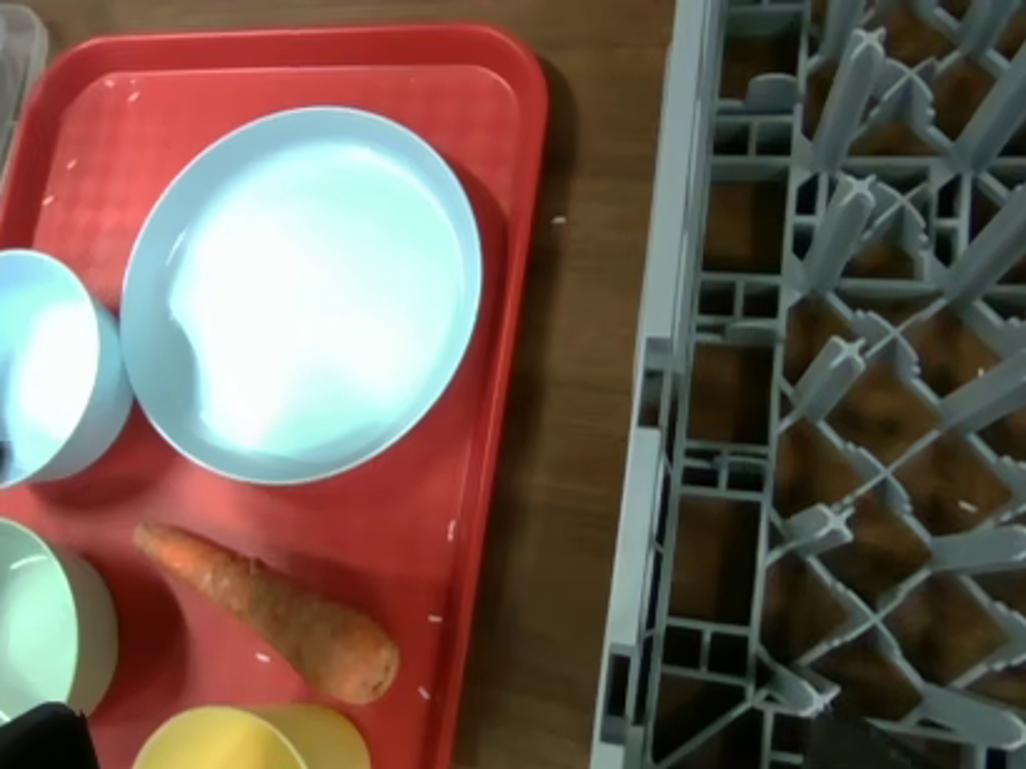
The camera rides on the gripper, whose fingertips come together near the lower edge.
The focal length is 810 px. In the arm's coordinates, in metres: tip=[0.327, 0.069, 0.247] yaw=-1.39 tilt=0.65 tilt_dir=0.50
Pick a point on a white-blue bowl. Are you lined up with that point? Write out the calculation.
White-blue bowl: at (13, 379)
Where the gripper would land if lowered vertically: (589, 643)
Gap right in the picture ≈ -0.305 m
Gap up in the picture ≈ 0.133 m
Picture right, in the arm's axes = (cos(yaw), sin(yaw)) = (cos(-1.39), sin(-1.39)) = (0.180, -0.984)
Picture up, in the arm's axes = (-sin(yaw), cos(yaw)) = (0.984, 0.180)
Move = gap right × picture right + gap up × picture up = -0.305 × (0.180, -0.984) + 0.133 × (0.984, 0.180) = (0.076, 0.324) m
New position = tip + move = (0.327, 0.069) + (0.076, 0.324) = (0.403, 0.393) m
Distance to move = √(0.076² + 0.324²) = 0.333 m
Lined up (within 0.02 m)? 0.333 ≥ 0.02, so no
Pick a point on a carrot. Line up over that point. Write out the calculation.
Carrot: at (336, 647)
Where the gripper would land if lowered vertically: (589, 643)
Gap right in the picture ≈ -0.098 m
Gap up in the picture ≈ -0.001 m
Picture right, in the arm's axes = (cos(yaw), sin(yaw)) = (cos(-1.39), sin(-1.39)) = (0.180, -0.984)
Picture up, in the arm's axes = (-sin(yaw), cos(yaw)) = (0.984, 0.180)
Move = gap right × picture right + gap up × picture up = -0.098 × (0.180, -0.984) + (-0.001) × (0.984, 0.180) = (-0.019, 0.096) m
New position = tip + move = (0.327, 0.069) + (-0.019, 0.096) = (0.308, 0.165) m
Distance to move = √((-0.019)² + 0.096²) = 0.098 m
Lined up to begin with (within 0.02 m)? 0.098 ≥ 0.02, so no
